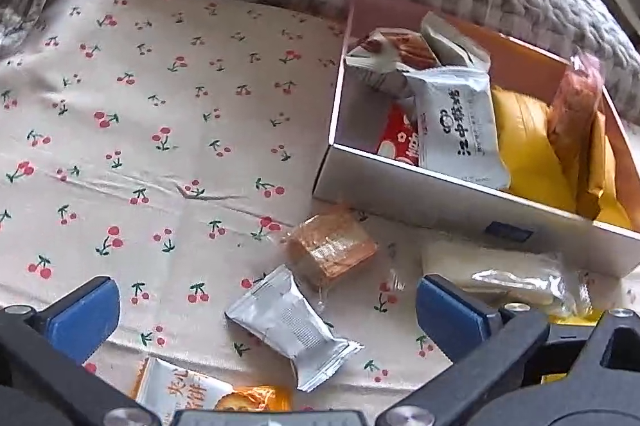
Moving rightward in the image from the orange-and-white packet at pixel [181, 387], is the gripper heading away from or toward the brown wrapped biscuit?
Toward

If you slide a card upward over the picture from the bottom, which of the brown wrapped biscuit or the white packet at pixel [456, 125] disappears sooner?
The brown wrapped biscuit

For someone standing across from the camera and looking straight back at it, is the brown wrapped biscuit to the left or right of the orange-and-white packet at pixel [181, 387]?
Left

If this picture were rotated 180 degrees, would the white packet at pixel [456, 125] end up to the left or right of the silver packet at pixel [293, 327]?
Left

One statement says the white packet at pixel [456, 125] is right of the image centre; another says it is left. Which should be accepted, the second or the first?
The first

